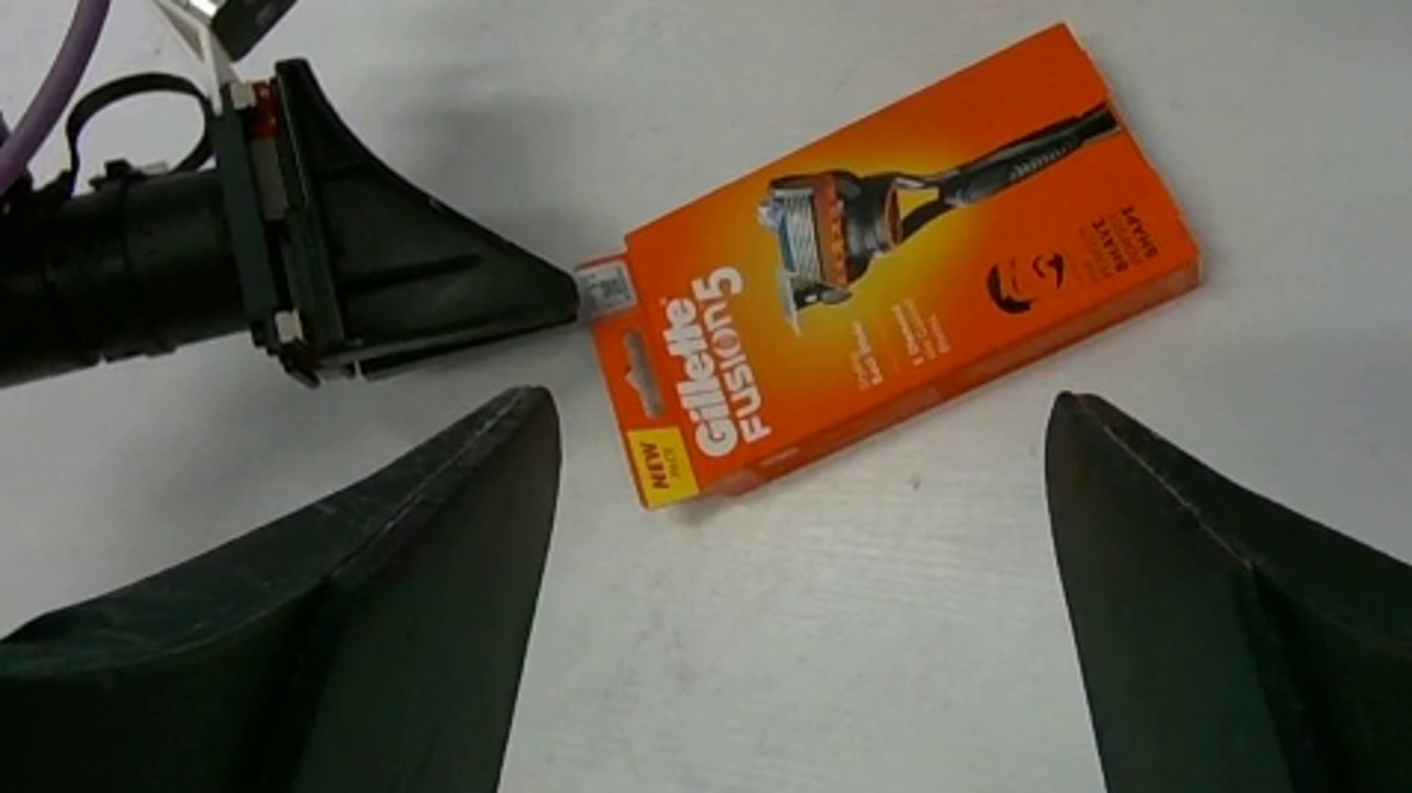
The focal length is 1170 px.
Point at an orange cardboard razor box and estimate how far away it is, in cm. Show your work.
Pixel: (981, 223)
Endpoints: (614, 399), (1138, 149)
Apparent size = sqrt((1138 - 614)**2 + (399 - 149)**2) = 581 px
True size ~ 19.4 cm
Distance = focal length * true size / apparent size = 1170 * 19.4 / 581 = 39.1 cm
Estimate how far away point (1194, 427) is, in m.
0.361
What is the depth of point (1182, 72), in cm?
40.6
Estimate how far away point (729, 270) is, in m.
0.404
